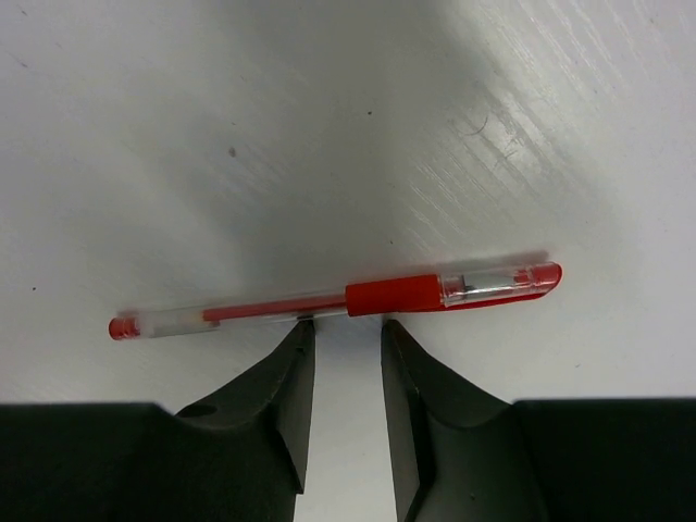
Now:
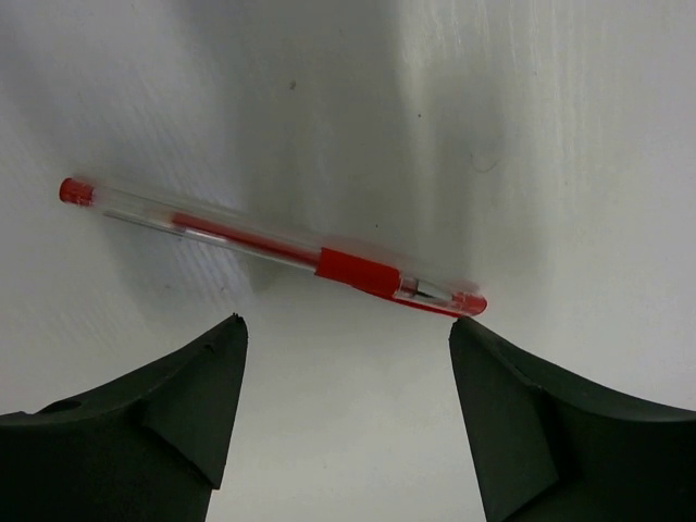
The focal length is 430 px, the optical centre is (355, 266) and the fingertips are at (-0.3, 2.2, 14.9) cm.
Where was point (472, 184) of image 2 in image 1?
[472, 150]
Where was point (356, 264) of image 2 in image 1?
[386, 288]
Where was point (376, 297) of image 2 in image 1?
[429, 309]
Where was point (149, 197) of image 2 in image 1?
[180, 306]
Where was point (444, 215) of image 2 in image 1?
[456, 199]
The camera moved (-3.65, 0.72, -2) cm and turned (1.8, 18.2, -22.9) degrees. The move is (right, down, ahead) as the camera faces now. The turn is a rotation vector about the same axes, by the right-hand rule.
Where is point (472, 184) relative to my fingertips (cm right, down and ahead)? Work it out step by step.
In image 1: (472, 150)
Lens distortion: small
With the camera's turn undone = (472, 150) rotated by (-1.8, -18.2, 22.9) degrees = (367, 195)
Parallax in x = 367 - 472 = -105 px
Pixels from centre = 367 - 355 = 12 px
Depth = (focal length * move right - pixels from centre * move ahead) / parallax = (430 * (-3.65) - 12 * (-2)) / (-105) = (-1569.5 - (-24)) / (-105) = -1545.5 / (-105) = 14.7 cm
Right of the camera = (x - centre x) * depth / focal length = (472 - 355) * 14.7 / 430 = 4.0 cm
Down from the camera = (y - centre y) * depth / focal length = (184 - 266) * 14.7 / 430 = -2.8 cm
Offset = (right, down, depth) - fingertips = (4.0, -2.8, 14.7) - (-0.3, 2.2, 14.9) = (4.3, -5.0, -0.2) cm
Would the fingertips close on that exact spot? no
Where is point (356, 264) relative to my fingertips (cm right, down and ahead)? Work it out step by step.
In image 1: (386, 288)
Lens distortion: small
With the camera's turn undone = (386, 288) rotated by (-1.8, -18.2, 22.9) degrees = (236, 285)
Parallax in x = 236 - 356 = -120 px
Pixels from centre = 236 - 355 = -119 px
Depth = (focal length * move right - pixels from centre * move ahead) / parallax = (430 * (-3.65) - (-119) * (-2)) / (-120) = (-1569.5 - 238) / (-120) = -1807.5 / (-120) = 15.1 cm
Right of the camera = (x - centre x) * depth / focal length = (356 - 355) * 15.1 / 430 = 0.0 cm
Down from the camera = (y - centre y) * depth / focal length = (264 - 266) * 15.1 / 430 = -0.1 cm
Offset = (right, down, depth) - fingertips = (0.0, -0.1, 15.1) - (-0.3, 2.2, 14.9) = (0.3, -2.3, 0.2) cm
Would the fingertips close on that exact spot? no
